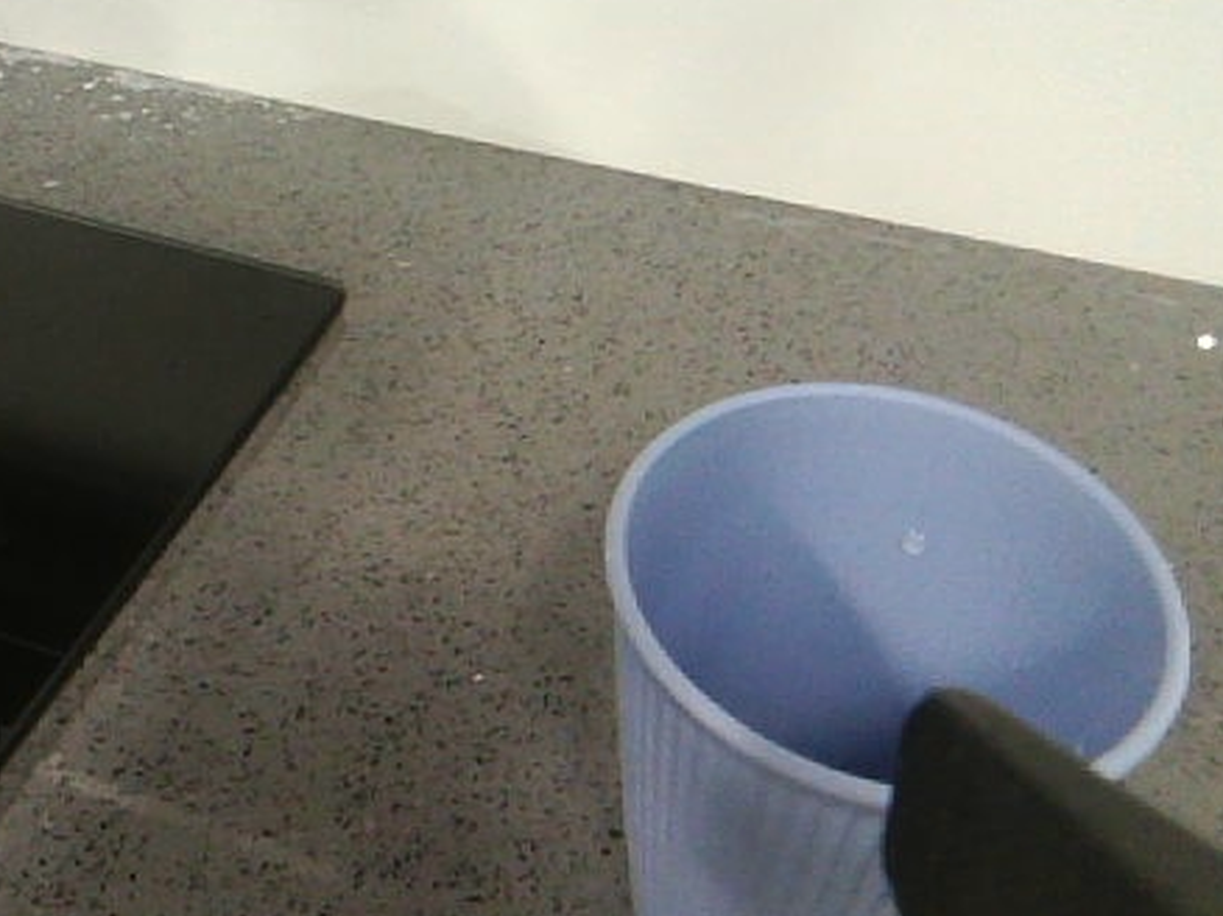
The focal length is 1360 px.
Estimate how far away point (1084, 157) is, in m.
0.423
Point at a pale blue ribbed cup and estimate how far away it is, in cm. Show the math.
Location: (855, 615)
Edge pixels: (632, 882), (1047, 444)
Size in pixels = √((1047 - 632)² + (882 - 444)²) = 603 px
True size ≈ 10.2 cm
Depth = focal length · true size / size in pixels = 1360 · 10.2 / 603 = 23.0 cm
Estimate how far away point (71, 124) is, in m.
0.497
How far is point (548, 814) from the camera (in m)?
0.293
